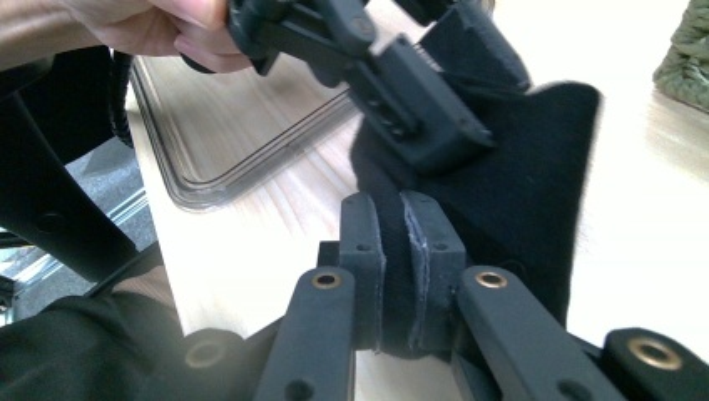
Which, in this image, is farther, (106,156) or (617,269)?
(106,156)

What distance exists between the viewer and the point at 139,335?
0.223 meters

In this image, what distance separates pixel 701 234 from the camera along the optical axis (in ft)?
0.350

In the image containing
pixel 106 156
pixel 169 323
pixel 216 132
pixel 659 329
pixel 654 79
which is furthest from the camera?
pixel 106 156

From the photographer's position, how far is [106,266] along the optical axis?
0.401 meters

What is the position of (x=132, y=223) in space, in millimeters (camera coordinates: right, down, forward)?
(-702, 76, 1149)

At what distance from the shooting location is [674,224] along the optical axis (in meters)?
0.110

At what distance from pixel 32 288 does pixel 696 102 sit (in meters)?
1.527

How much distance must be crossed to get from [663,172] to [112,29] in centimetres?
20.2

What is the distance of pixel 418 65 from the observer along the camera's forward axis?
95 millimetres

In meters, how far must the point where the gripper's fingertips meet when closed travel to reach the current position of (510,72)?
0.069

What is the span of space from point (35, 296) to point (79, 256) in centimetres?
101.1

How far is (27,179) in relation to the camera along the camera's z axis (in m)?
0.321

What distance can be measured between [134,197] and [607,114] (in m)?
1.359

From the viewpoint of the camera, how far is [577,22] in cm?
17.0

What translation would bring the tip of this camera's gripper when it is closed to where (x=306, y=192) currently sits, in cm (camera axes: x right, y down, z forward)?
(-3.0, -0.9, 5.0)

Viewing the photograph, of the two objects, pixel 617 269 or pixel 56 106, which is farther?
pixel 56 106

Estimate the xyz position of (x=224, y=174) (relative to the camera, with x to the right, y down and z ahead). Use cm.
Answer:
(-6.3, -1.2, 17.7)

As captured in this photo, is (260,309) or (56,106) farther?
(56,106)

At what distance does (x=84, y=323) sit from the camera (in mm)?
229

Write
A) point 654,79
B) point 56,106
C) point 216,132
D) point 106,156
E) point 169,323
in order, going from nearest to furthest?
point 654,79 < point 216,132 < point 169,323 < point 56,106 < point 106,156

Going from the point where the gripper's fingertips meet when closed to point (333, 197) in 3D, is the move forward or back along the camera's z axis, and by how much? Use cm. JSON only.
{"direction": "forward", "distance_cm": 4.4}

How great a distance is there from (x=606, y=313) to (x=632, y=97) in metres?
0.088

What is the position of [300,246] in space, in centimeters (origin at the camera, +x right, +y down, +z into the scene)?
(-2.2, 1.9, 14.8)

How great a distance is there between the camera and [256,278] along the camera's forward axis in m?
0.145

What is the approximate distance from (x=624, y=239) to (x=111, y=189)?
58.99 inches

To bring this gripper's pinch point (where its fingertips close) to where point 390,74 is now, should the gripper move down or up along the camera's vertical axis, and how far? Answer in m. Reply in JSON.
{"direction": "up", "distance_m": 0.040}
